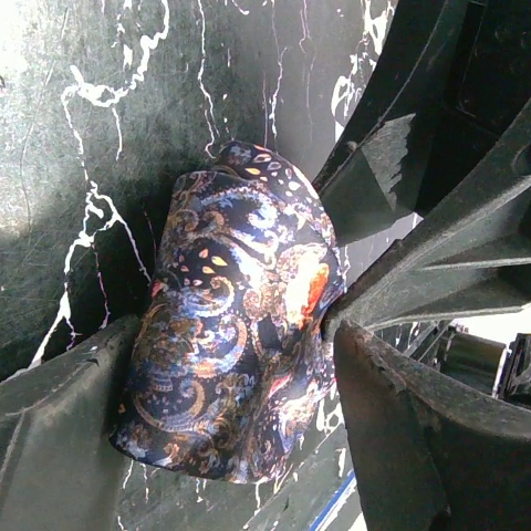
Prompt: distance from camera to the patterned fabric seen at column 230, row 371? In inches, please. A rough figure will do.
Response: 5 inches.

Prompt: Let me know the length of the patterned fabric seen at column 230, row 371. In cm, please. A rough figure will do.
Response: 9 centimeters.

